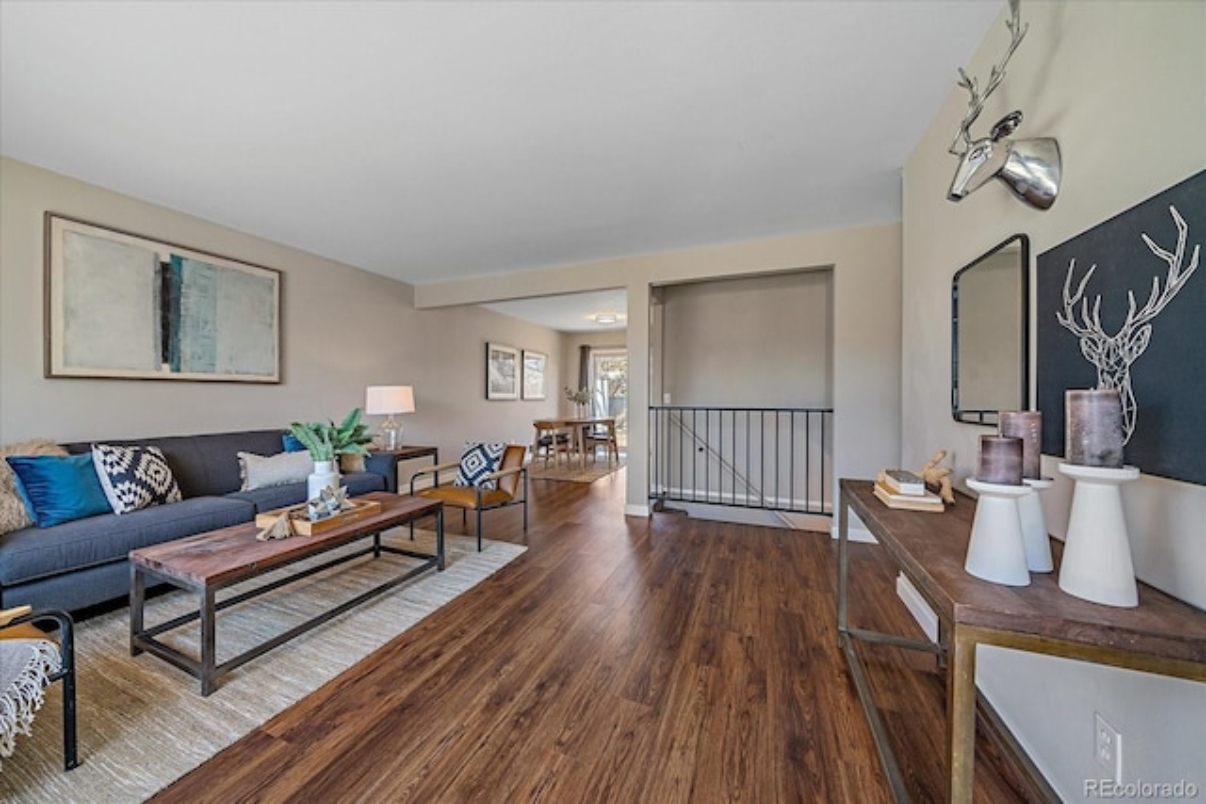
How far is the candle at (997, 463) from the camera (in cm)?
98.5
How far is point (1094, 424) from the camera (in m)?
0.865
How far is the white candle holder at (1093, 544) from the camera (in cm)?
82.2
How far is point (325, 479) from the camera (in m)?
2.428
